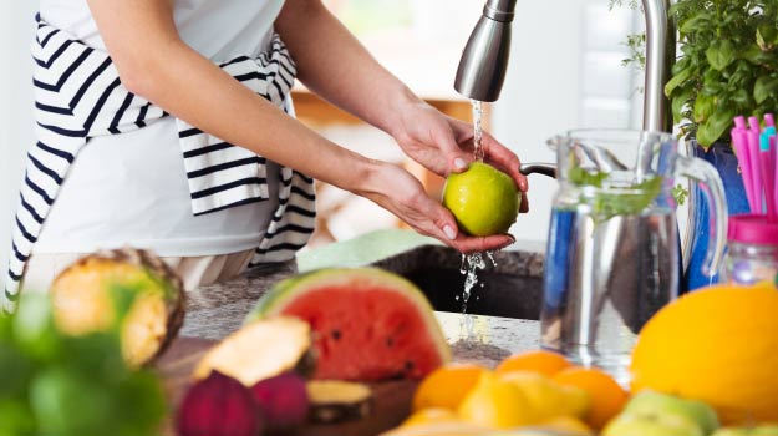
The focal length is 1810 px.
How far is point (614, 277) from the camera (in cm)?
177.0
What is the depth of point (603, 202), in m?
1.75
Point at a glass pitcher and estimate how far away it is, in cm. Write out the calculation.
Location: (618, 242)
Opposite edges: (583, 364), (647, 132)
Span in pixels = sqrt((647 - 583)^2 + (364 - 132)^2) = 241 px
True span ≈ 23.5 cm
Depth = focal length * true span / span in pixels = 1810 * 23.5 / 241 = 176.5 cm
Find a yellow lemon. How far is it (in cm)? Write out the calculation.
Location: (549, 395)
Opposite edges: (501, 375), (588, 410)
Span in pixels = sqrt((588 - 501)^2 + (410 - 375)^2) = 94 px
True span ≈ 7.4 cm
Depth = focal length * true span / span in pixels = 1810 * 7.4 / 94 = 142.5 cm
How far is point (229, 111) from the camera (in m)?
2.31
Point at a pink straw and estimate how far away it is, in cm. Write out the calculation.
Location: (754, 162)
Opposite edges: (751, 117), (758, 212)
Span in pixels = sqrt((758 - 751)^2 + (212 - 117)^2) = 95 px
True span ≈ 9.5 cm
Depth = focal length * true span / span in pixels = 1810 * 9.5 / 95 = 181.0 cm
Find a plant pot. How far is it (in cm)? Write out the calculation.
Location: (701, 209)
Opposite edges: (691, 289), (727, 143)
Span in pixels = sqrt((727 - 691)^2 + (289 - 143)^2) = 150 px
True span ≈ 17.5 cm
Depth = focal length * true span / span in pixels = 1810 * 17.5 / 150 = 211.2 cm
